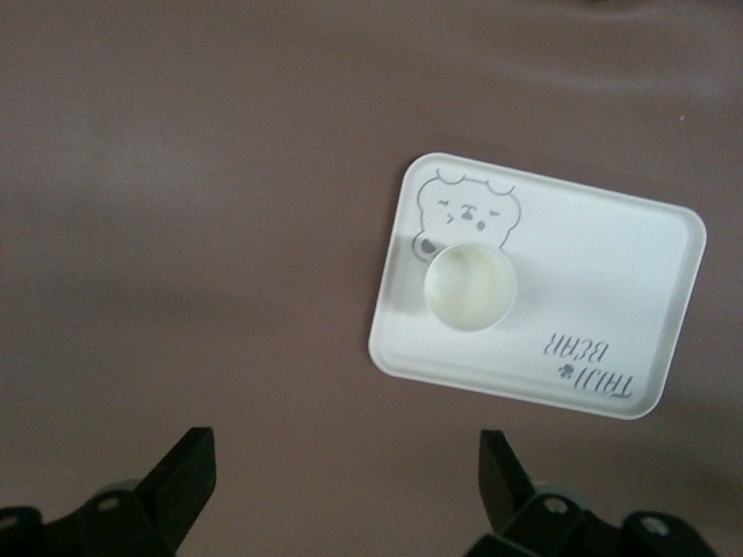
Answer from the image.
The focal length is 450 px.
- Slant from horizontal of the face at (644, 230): 0 deg
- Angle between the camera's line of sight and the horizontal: 84 deg
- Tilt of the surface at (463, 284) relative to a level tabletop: 2 deg
